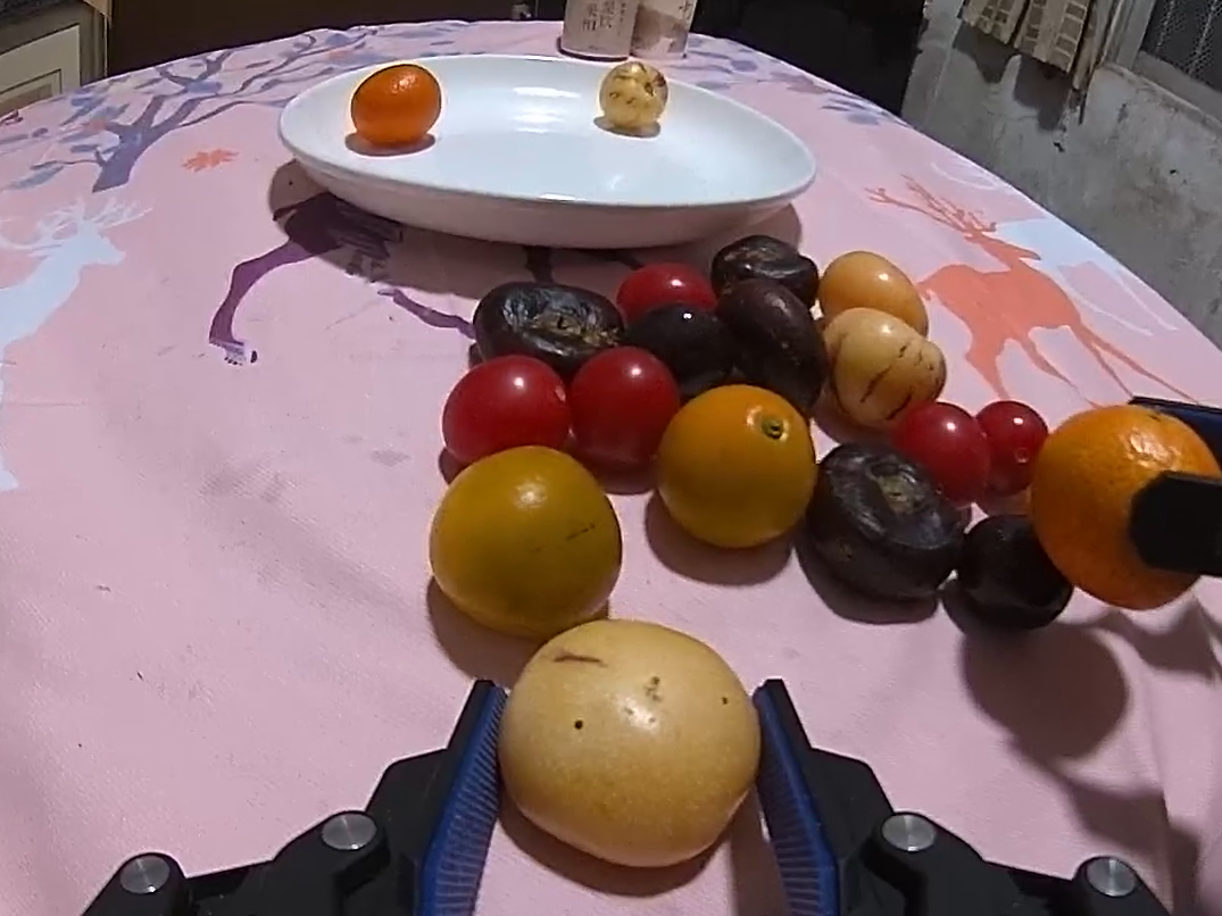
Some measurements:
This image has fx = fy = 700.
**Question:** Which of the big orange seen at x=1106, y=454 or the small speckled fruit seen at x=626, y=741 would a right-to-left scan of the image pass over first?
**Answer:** the big orange

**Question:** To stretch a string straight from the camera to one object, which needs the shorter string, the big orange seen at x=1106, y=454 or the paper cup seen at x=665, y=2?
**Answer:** the big orange

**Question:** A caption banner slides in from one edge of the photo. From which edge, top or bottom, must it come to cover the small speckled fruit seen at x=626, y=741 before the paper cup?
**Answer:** bottom

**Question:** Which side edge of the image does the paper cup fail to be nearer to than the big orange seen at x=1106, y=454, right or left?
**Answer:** right

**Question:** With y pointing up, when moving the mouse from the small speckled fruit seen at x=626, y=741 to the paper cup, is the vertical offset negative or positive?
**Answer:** positive

